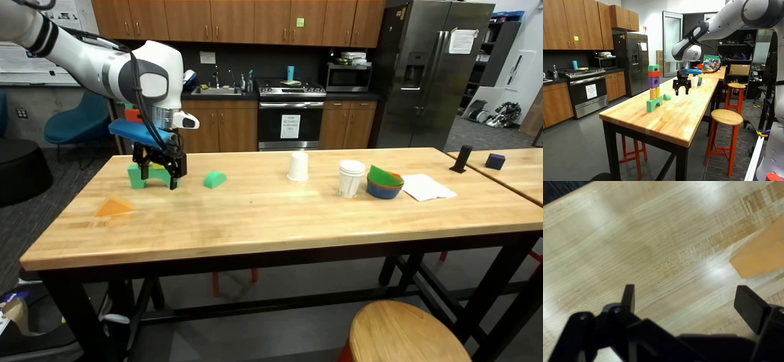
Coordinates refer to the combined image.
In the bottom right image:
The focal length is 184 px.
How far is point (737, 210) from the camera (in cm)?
27.3
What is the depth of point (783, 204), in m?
0.276
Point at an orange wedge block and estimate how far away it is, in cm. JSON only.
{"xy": [765, 252], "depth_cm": 25.0}
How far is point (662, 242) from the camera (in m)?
0.267
